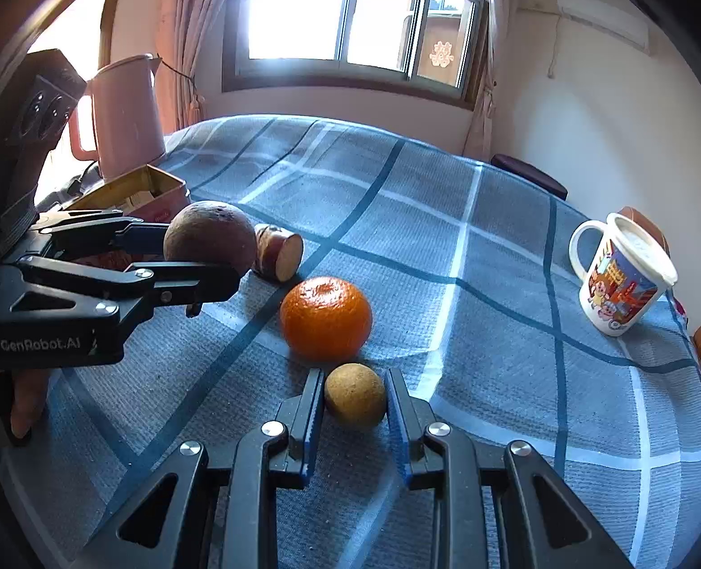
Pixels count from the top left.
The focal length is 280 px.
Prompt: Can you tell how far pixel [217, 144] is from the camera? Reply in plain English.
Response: Judging by eye, pixel [217, 144] is 35.8cm from the camera.

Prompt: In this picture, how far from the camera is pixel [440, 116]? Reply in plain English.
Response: From the lens, pixel [440, 116] is about 161.2cm away.

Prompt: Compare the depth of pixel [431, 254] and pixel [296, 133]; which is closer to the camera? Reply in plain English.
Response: Of pixel [296, 133] and pixel [431, 254], the one nearer the lens is pixel [431, 254].

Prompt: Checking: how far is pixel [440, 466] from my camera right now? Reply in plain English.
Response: The z-distance from the camera to pixel [440, 466] is 6.1cm.

